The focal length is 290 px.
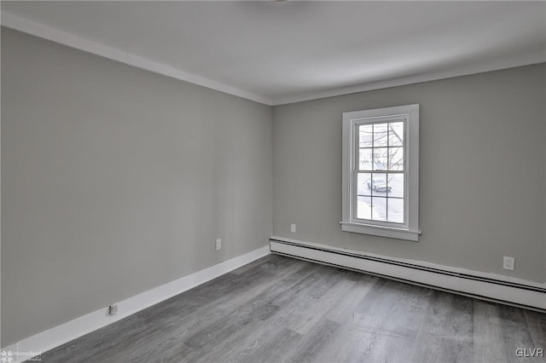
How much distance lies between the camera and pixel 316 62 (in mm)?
2945

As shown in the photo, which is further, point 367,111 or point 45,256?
point 367,111

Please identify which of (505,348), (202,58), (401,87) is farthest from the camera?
(401,87)

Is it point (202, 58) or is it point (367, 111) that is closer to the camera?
point (202, 58)

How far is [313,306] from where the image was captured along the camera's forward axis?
288 centimetres

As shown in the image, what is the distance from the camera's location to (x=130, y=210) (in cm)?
276

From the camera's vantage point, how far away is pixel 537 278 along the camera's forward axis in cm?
277

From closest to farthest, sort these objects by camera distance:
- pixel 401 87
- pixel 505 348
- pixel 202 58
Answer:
pixel 505 348 < pixel 202 58 < pixel 401 87

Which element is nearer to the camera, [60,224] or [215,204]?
[60,224]

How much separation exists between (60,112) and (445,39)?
314cm

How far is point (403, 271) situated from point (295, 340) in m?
1.80

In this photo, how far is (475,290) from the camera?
3031mm

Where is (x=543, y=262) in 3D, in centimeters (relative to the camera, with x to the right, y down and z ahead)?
(254, 77, 274)

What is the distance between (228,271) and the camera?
380cm

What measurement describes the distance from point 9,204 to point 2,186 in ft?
0.43

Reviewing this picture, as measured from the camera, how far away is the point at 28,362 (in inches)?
80.6

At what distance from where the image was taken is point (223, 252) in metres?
3.79

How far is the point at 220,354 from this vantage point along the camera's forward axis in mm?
2150

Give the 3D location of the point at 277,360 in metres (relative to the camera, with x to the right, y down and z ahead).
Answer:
(0.03, 1.28, 2.07)

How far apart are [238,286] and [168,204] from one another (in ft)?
4.02

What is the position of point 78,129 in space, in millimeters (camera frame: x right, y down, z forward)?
(-1586, -422, 2385)

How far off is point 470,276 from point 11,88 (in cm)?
435

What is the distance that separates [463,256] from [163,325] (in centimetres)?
310
